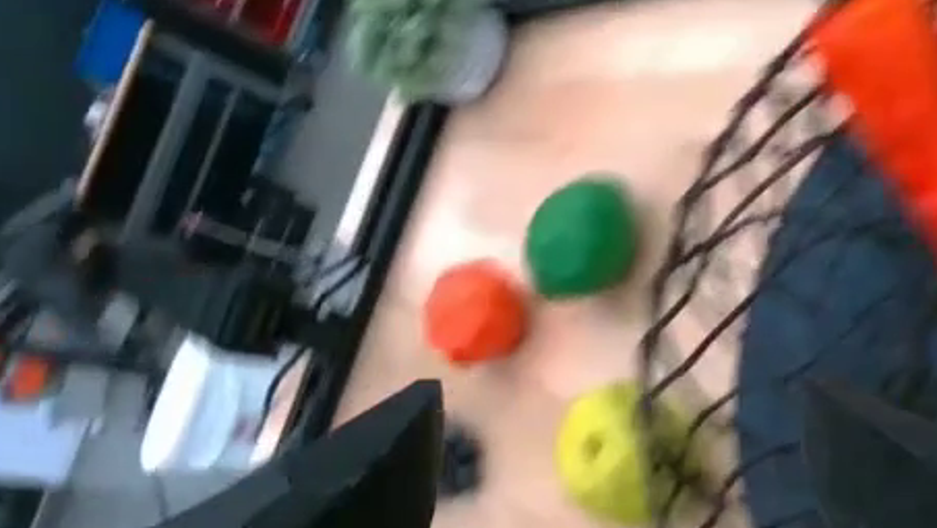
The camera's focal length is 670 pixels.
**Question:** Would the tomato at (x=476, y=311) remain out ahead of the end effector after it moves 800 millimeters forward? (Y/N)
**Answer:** N

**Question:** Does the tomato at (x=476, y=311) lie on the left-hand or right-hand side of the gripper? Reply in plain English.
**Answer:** Relative to the end effector, the tomato at (x=476, y=311) falls on the left.

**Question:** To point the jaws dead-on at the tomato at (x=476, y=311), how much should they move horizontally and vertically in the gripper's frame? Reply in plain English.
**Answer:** To center the tomato at (x=476, y=311) on the tool axis, the gripper moves 66 millimeters to the left and 124 millimeters down.

